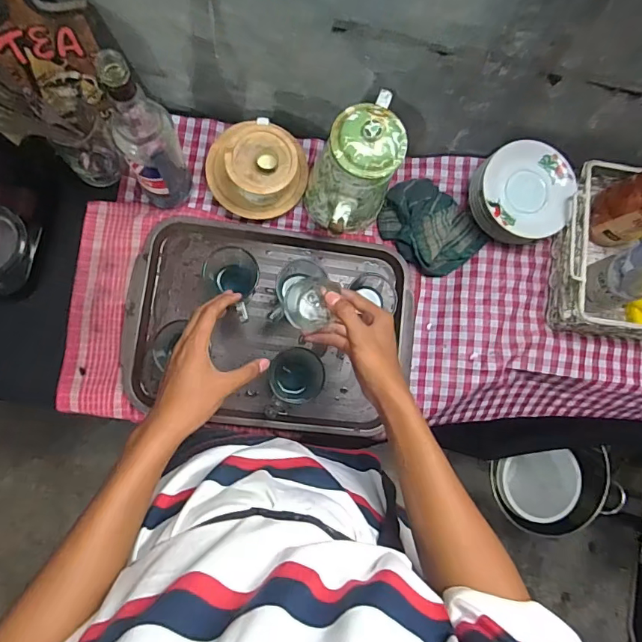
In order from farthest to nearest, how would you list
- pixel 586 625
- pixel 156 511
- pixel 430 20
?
pixel 586 625
pixel 430 20
pixel 156 511

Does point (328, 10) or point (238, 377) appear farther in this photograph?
point (328, 10)

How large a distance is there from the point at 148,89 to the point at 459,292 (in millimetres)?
593

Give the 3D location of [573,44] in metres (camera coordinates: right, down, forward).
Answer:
(0.288, -0.315, 0.523)

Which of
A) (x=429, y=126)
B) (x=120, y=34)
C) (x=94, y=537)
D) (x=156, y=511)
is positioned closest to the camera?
(x=94, y=537)

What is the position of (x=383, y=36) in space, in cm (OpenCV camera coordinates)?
(7.5, -34.4, 55.4)

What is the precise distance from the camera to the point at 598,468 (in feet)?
4.115

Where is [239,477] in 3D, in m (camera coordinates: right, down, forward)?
(-0.084, 0.161, 0.474)

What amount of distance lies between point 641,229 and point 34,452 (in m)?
1.530

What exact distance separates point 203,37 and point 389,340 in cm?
46.0

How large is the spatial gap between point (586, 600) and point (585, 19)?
172.6 cm

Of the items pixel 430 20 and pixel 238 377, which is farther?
pixel 430 20

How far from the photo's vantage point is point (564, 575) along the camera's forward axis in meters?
1.554

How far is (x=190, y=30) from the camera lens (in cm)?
58.2

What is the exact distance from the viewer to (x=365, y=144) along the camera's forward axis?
55.5 cm

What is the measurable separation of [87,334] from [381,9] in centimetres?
58.6

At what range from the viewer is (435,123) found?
0.712 metres

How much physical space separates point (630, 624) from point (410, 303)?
1.538 metres

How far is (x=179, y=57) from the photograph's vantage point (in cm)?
63.7

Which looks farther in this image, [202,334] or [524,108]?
[524,108]

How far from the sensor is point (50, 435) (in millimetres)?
1321

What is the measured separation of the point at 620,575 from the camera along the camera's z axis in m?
1.518

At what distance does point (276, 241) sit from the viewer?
2.440ft
